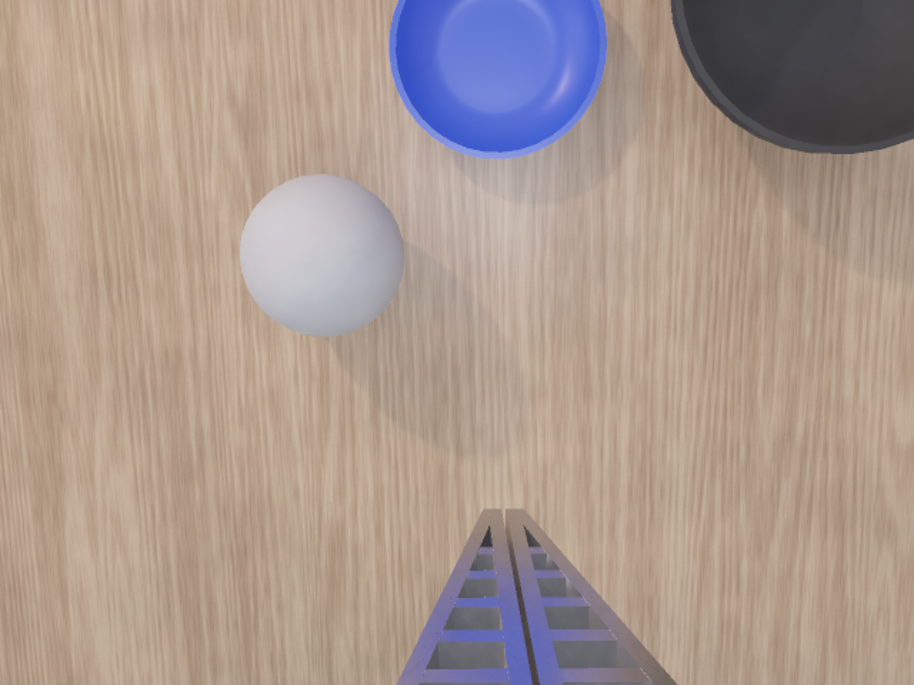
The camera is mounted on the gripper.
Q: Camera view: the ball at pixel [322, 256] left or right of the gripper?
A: left
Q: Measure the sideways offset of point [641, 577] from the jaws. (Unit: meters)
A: right: 0.085
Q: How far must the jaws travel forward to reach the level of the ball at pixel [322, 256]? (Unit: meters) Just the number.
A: 0.123
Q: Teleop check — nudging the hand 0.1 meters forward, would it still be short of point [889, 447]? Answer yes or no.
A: Yes.
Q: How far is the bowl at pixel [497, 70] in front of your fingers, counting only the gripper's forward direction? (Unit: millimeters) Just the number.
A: 188
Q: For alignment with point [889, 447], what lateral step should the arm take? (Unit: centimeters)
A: right: 20.5
